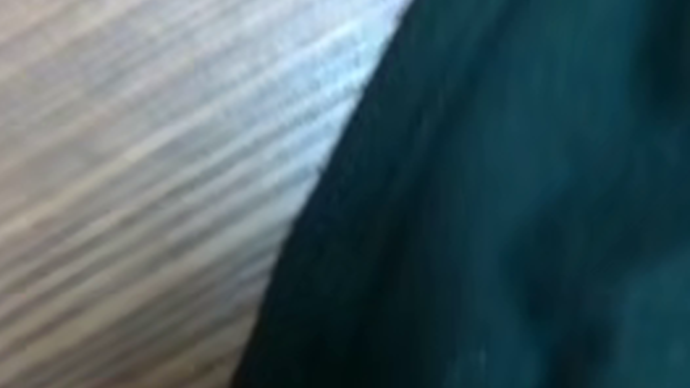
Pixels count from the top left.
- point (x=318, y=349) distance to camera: 13.7 centimetres.
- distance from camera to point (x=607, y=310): 13.3 centimetres.
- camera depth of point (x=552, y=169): 14.0 centimetres.
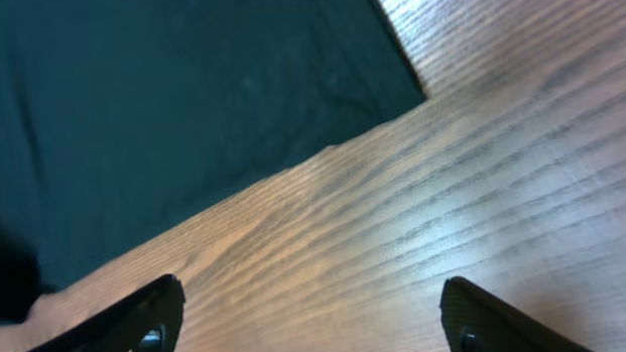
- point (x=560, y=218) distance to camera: 14.0 centimetres.
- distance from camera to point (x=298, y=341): 23.3 centimetres.
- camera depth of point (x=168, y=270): 25.0 centimetres.
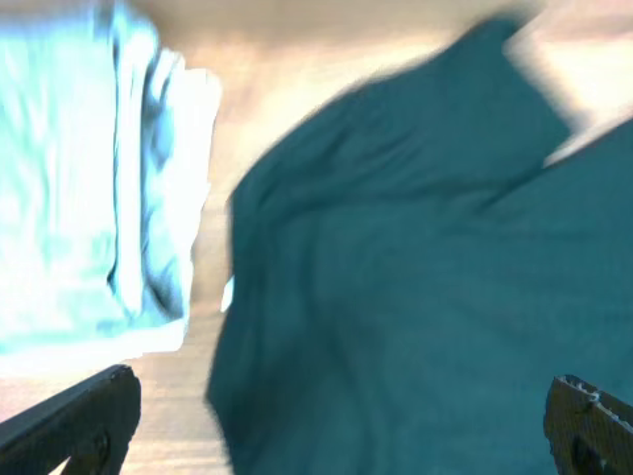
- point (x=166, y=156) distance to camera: 36.7 centimetres.
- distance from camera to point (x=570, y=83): 40.9 centimetres.
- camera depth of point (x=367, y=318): 38.8 centimetres.
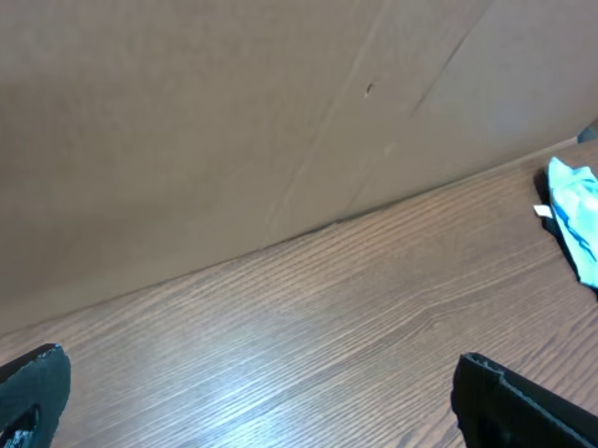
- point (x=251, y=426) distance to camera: 39.3 centimetres.
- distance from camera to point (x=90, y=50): 17.9 centimetres.
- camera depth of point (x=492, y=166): 74.8 centimetres.
